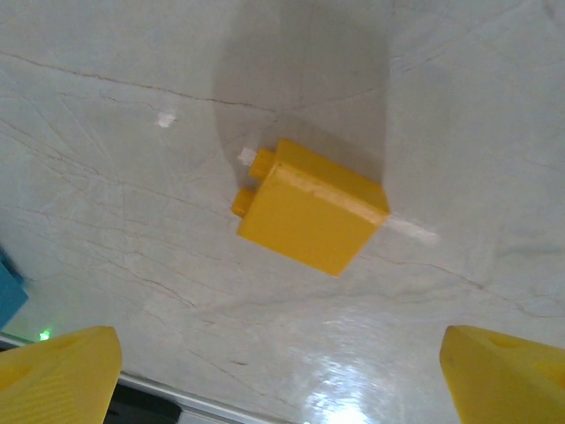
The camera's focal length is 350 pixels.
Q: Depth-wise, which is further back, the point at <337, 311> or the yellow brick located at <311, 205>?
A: the point at <337, 311>
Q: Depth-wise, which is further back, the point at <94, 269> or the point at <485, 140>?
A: the point at <94, 269>
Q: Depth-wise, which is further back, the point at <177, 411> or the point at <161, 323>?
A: the point at <177, 411>
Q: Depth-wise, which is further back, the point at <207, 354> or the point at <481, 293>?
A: the point at <207, 354>
